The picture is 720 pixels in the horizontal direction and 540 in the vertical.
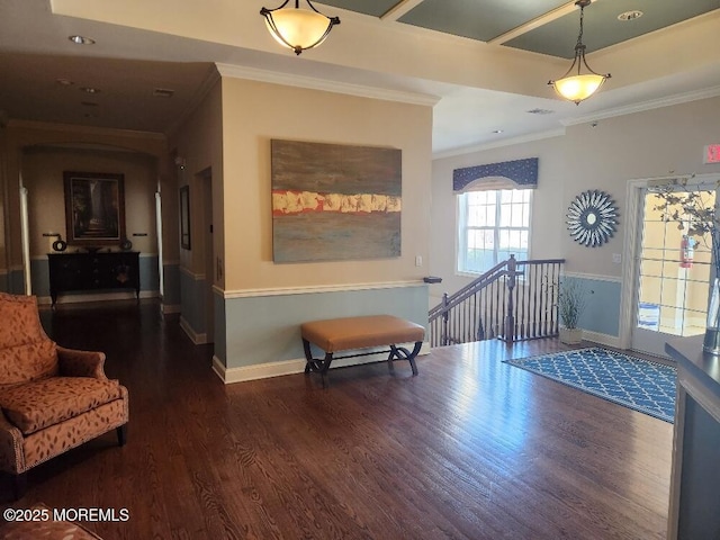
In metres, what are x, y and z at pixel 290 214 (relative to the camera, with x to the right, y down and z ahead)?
(-0.67, -0.54, 4.52)

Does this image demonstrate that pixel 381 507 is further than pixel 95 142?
No

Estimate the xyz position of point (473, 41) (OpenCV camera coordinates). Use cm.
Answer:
(111, -225, 462)

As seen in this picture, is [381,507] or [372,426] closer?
[381,507]

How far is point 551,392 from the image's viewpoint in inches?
167

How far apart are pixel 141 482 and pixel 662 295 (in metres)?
5.62

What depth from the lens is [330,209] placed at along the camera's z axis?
185 inches

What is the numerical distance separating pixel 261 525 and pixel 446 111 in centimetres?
502

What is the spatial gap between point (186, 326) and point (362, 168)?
11.1 ft

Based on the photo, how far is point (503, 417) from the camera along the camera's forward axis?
3658mm

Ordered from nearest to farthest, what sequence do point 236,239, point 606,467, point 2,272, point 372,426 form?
point 606,467 → point 372,426 → point 236,239 → point 2,272

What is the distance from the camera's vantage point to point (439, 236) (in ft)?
30.7

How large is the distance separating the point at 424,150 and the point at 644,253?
2.94 meters

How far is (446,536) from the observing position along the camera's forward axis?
7.49ft

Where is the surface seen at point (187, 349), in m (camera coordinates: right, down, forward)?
(-2.03, 0.93, 5.53)

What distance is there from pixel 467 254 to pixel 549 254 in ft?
6.21

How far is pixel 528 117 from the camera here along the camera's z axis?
6.12m

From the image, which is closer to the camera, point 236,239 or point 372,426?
point 372,426

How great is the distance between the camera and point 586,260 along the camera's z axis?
6164 mm

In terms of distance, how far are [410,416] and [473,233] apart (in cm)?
560

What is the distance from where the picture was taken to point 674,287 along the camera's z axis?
538 centimetres

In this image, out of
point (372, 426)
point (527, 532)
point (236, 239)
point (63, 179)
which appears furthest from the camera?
point (63, 179)

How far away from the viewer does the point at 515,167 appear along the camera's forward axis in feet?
24.6
